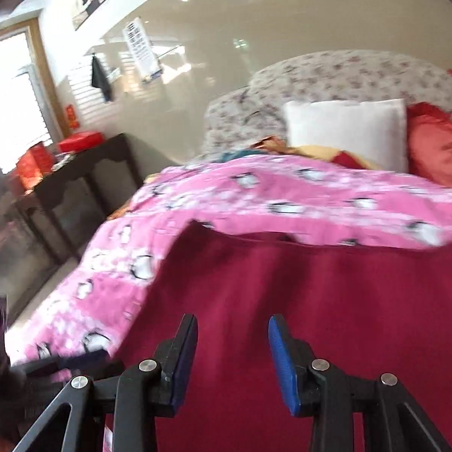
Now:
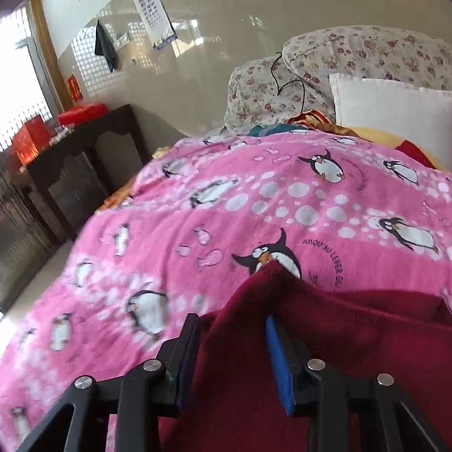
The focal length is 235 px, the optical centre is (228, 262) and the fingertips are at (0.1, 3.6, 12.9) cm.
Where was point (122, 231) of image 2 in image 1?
[125, 230]
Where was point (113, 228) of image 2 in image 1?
[119, 228]
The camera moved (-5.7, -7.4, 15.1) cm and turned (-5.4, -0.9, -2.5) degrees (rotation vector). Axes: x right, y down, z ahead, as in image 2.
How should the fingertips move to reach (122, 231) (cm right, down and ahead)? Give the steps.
Match in image 1: (125, 230)
Lens distortion: too large to triangulate
Depth ~ 26.3 cm
Right of the camera ~ -13.0 cm
Down from the camera ~ -3.8 cm
From the fingertips = (right, down, depth) - fingertips = (-13.0, -3.8, 26.3) - (0.1, 3.6, 12.9) = (-13.1, -7.4, 13.4) cm
Between the fingers? no
